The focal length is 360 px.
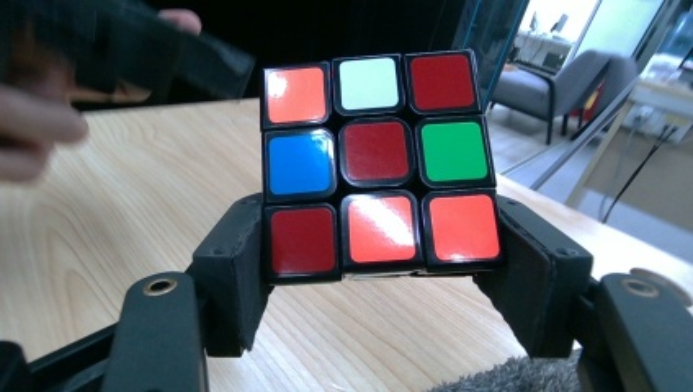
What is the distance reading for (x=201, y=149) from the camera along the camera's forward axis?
0.395 m

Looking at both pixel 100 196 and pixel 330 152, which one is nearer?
pixel 330 152

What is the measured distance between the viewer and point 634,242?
1.292ft

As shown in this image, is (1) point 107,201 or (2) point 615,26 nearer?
(1) point 107,201

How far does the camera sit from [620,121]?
4.081 feet

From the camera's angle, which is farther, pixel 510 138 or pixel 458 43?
pixel 510 138

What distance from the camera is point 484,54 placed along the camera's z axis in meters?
1.639

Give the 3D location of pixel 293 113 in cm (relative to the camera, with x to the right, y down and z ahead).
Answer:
(-1.3, -2.1, 9.1)

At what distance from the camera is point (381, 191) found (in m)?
0.086

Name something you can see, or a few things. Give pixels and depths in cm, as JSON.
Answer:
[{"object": "glossy plastic cube", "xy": [376, 159], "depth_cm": 8.8}]

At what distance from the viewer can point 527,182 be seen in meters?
2.063

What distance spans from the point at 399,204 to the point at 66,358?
0.229ft

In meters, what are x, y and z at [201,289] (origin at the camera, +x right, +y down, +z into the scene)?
(-0.028, 0.018, 0.068)

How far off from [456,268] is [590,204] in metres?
1.604

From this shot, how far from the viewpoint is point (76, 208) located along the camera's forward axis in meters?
0.274

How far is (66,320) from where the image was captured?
0.639ft

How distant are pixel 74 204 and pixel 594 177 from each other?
1589mm

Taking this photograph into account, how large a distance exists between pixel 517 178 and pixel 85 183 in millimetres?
2165
